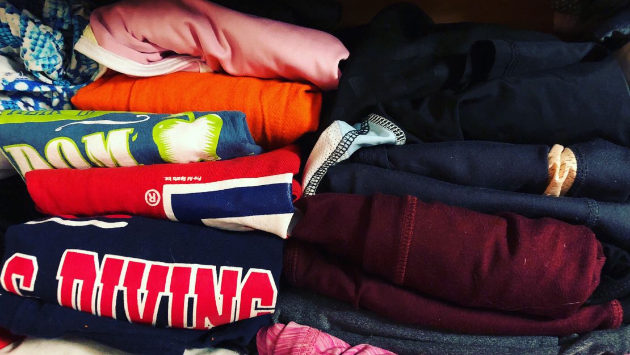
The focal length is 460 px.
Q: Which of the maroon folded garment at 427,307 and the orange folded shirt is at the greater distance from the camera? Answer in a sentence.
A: The farther one is the orange folded shirt.
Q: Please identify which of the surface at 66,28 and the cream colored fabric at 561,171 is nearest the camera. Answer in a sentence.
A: The closer one is the cream colored fabric at 561,171.
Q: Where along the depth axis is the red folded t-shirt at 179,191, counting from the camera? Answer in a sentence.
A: The camera is 383 mm from the red folded t-shirt at 179,191.
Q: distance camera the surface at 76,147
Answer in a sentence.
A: It's about 411 mm away.
